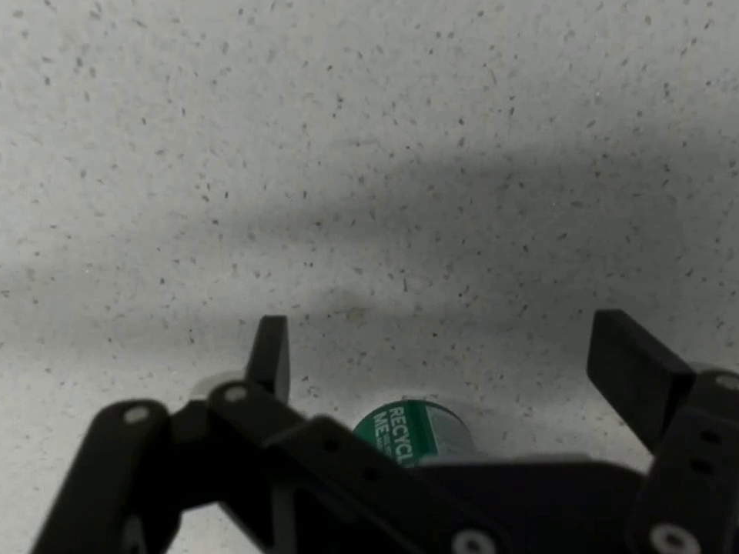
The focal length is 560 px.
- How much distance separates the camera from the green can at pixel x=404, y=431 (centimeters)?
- Approximately 21.9 centimeters.
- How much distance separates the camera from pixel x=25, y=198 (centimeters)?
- Approximately 20.2 centimeters.
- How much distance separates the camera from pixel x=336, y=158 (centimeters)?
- Approximately 20.6 centimeters.
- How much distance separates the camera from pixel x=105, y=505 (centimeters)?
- Approximately 8.3 centimeters.
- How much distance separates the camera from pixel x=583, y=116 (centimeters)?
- Approximately 20.8 centimeters.
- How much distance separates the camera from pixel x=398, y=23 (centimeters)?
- Approximately 19.1 centimeters.
